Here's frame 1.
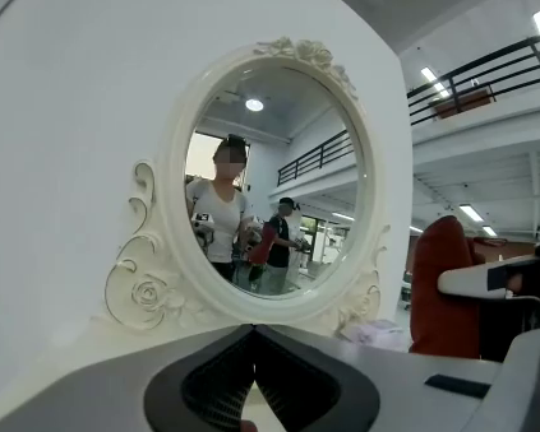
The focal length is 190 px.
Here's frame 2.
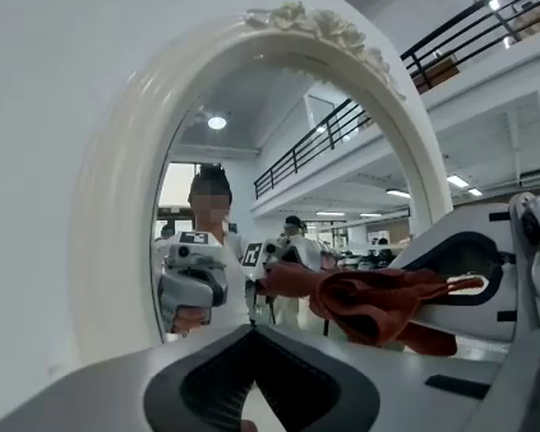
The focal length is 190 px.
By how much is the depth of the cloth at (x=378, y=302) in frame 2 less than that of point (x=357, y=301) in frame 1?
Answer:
349 mm
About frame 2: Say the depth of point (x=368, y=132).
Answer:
about 2590 mm
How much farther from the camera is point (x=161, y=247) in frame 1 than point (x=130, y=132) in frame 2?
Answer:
191 mm
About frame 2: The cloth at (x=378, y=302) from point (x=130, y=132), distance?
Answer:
about 192 mm
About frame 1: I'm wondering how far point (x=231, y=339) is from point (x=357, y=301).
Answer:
about 476 mm
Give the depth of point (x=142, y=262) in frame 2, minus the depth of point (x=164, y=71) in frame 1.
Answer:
-208 mm
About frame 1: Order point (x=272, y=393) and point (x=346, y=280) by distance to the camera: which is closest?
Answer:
point (x=272, y=393)
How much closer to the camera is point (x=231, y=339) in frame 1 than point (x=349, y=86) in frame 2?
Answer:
211 mm
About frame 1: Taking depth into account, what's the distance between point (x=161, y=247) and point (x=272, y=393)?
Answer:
about 289 mm
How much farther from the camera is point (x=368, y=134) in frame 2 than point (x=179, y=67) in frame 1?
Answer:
2286 mm
